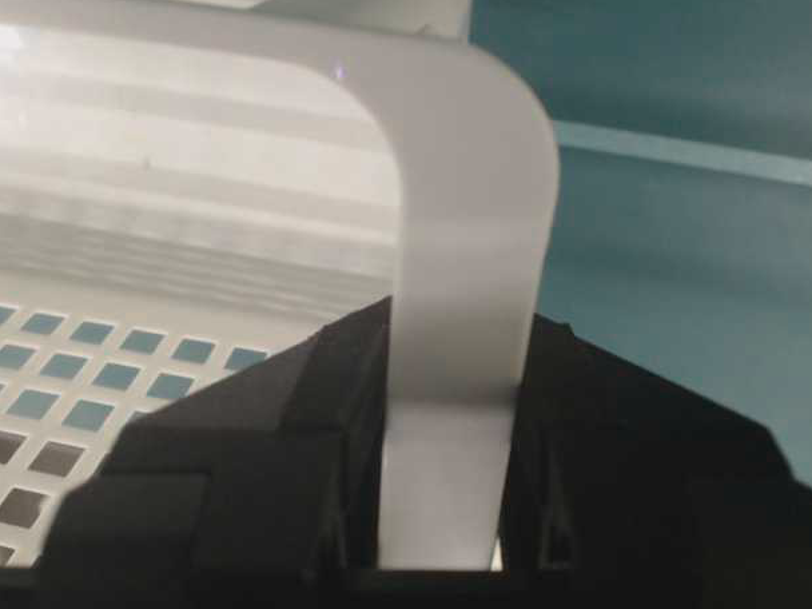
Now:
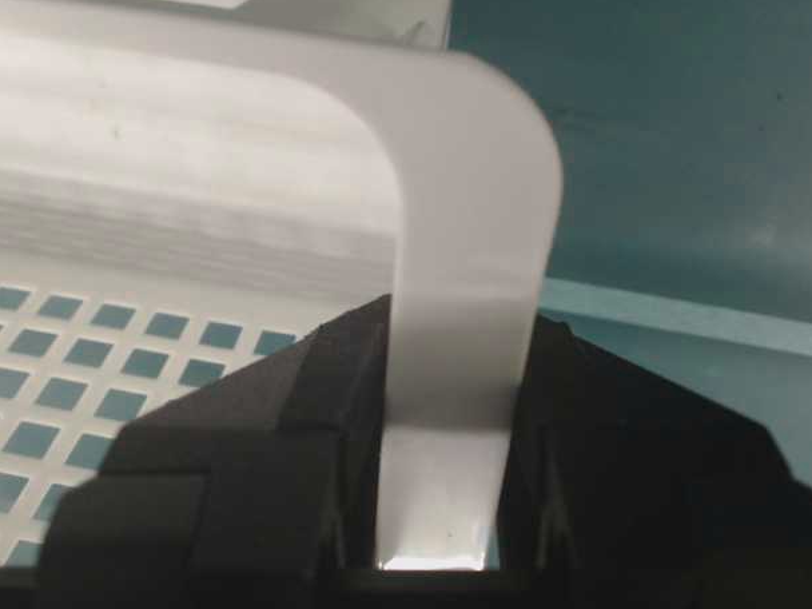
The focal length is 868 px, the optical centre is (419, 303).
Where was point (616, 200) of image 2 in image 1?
[615, 64]
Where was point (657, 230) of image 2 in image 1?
[643, 85]
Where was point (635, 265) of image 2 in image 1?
[628, 111]
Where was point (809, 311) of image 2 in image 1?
[748, 143]
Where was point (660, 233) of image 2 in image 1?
[645, 87]
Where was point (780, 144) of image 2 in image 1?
[721, 22]
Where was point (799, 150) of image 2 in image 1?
[734, 26]
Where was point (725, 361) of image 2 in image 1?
[693, 183]
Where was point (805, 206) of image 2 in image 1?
[741, 65]
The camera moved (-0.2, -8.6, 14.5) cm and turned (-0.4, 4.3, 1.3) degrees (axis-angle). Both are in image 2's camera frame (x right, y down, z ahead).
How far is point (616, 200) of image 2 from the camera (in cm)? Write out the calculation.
In image 1: (615, 64)
Lens distortion: small
With the camera's turn undone = (615, 64) rotated by (0.4, -4.3, -1.3) degrees = (542, 57)
Shift in y = 57 − 200 = -143 px
Pixels from centre = 57 − 303 = -246 px
Depth = (focal length × move down − pixels from centre × move ahead) ÷ shift = (868 × (-8.6) − (-246) × 14.5) ÷ (-143) = (-7464.8 − (-3567)) ÷ (-143) = -3897.8 ÷ (-143) = 27.3 cm
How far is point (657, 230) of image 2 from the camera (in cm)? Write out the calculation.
In image 1: (643, 85)
Lens distortion: small
With the camera's turn undone = (643, 85) rotated by (0.4, -4.3, -1.3) degrees = (570, 78)
Shift in y = 78 − 230 = -152 px
Pixels from centre = 78 − 303 = -225 px
Depth = (focal length × move down − pixels from centre × move ahead) ÷ shift = (868 × (-8.6) − (-225) × 14.5) ÷ (-152) = (-7464.8 − (-3262.5)) ÷ (-152) = -4202.3 ÷ (-152) = 27.6 cm
